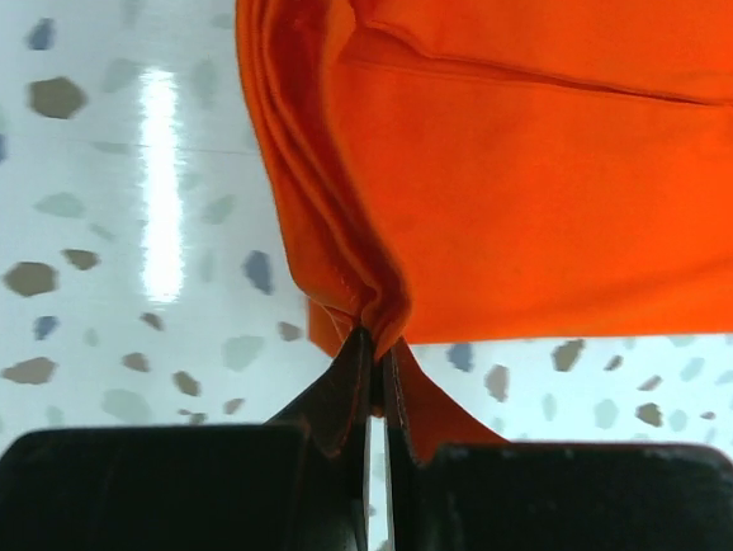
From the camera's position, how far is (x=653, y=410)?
267mm

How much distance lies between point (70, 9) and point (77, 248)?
0.282 feet

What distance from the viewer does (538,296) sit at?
23.1 cm

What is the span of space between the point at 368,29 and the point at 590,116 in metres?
0.10

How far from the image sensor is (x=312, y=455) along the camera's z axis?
40mm

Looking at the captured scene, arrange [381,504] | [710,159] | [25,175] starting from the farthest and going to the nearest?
[381,504]
[710,159]
[25,175]

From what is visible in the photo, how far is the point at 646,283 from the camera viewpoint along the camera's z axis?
0.770 feet

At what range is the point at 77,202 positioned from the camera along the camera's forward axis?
19.5cm

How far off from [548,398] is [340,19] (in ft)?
0.66

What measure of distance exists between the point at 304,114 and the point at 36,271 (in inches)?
4.90

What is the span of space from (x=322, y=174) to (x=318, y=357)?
0.09m

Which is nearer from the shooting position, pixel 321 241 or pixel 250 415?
pixel 321 241

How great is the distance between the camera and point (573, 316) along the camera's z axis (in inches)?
9.30

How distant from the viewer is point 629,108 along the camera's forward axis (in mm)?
210

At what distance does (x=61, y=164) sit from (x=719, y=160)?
28.0 cm

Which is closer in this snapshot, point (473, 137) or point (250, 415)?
point (473, 137)

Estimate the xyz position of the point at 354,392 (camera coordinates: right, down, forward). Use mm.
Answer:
(-2, 23, 96)

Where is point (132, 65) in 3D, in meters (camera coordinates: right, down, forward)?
(-0.086, -0.077, 0.185)

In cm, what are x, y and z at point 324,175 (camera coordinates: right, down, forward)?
(-1.4, -3.3, 16.7)

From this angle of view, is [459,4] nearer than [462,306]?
Yes

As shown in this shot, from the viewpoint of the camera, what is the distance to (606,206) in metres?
0.22

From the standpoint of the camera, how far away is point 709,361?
0.26 m

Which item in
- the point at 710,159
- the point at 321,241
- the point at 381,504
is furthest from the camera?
the point at 381,504
